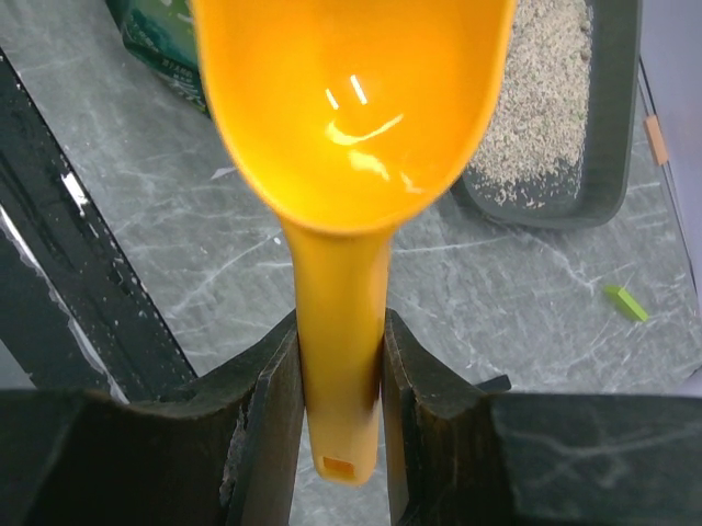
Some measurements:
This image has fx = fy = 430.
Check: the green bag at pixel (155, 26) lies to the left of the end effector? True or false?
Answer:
true
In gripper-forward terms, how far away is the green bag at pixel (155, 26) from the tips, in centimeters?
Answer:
21.3 centimeters
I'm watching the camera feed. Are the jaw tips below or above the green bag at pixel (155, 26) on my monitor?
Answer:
below
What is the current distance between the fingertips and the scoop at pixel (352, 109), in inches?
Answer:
3.1 inches
